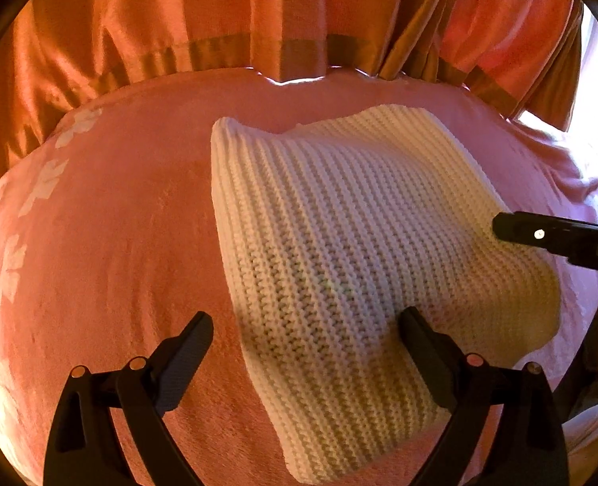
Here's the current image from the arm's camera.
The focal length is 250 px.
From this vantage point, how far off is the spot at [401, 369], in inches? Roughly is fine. 4 inches or so.
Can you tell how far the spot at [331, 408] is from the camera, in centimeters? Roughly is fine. Maybe 9 centimeters.
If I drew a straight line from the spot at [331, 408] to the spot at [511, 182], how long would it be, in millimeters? Best guess: 430 millimeters.
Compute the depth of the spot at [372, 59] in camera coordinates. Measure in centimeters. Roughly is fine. 35 centimeters from the camera.
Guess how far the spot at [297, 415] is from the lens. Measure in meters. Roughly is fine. Its depth is about 0.09 meters.
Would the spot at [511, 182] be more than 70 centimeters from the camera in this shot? No
